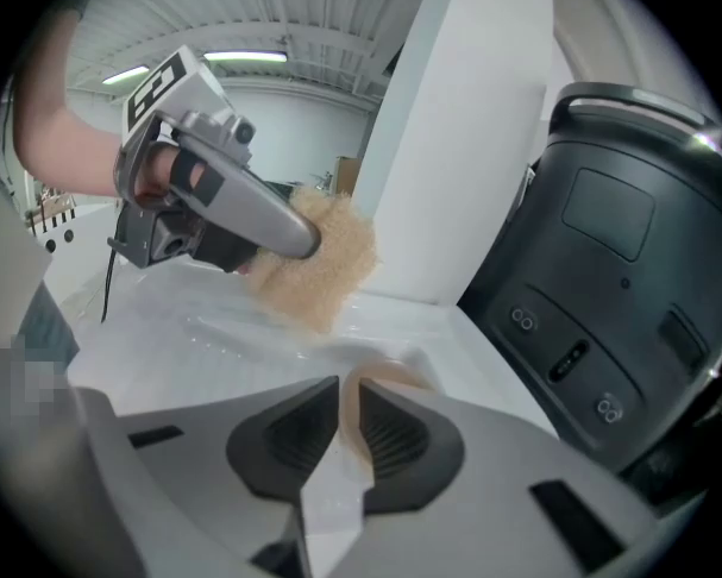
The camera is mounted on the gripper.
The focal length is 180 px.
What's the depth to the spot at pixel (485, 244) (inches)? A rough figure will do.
12
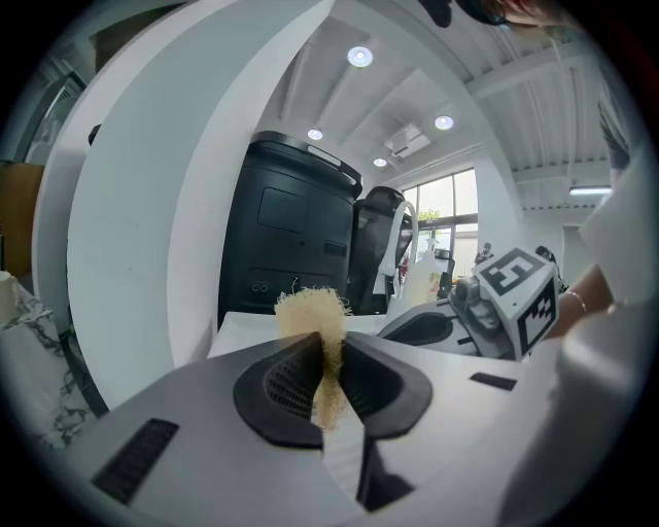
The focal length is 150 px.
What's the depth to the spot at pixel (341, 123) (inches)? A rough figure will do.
160
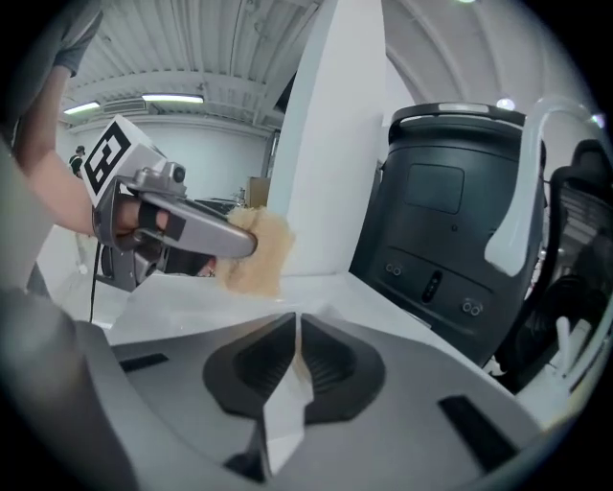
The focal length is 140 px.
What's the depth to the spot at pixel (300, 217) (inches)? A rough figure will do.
13
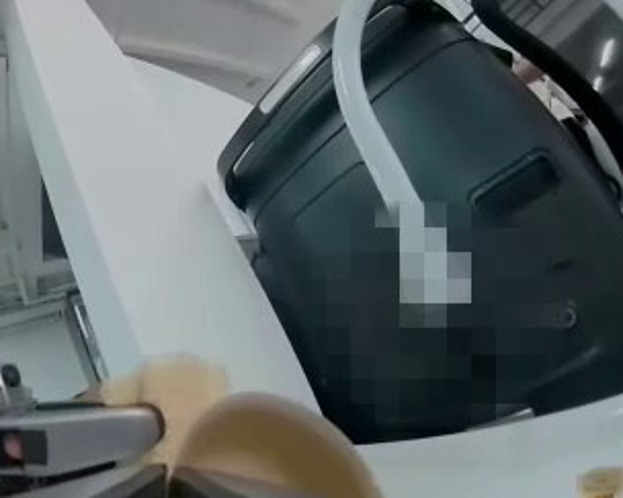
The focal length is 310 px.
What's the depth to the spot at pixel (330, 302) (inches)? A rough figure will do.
21
